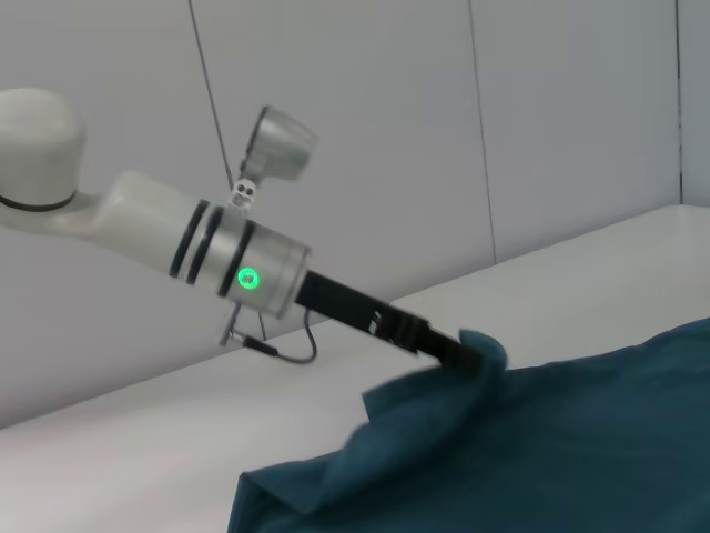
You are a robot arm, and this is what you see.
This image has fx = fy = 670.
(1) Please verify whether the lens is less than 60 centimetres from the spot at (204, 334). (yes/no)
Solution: No
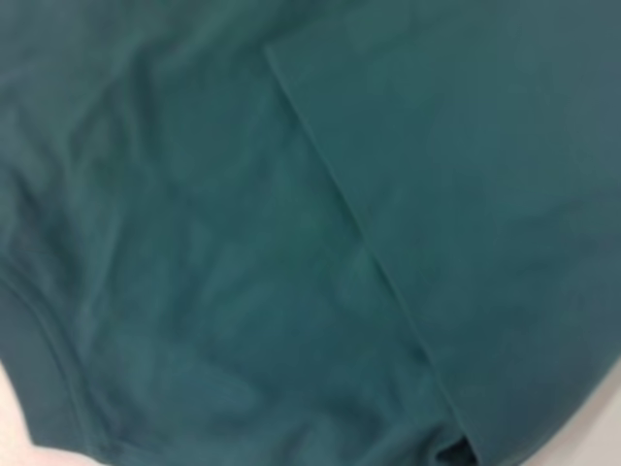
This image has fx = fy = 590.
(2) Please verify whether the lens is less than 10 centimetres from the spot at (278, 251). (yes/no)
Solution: No
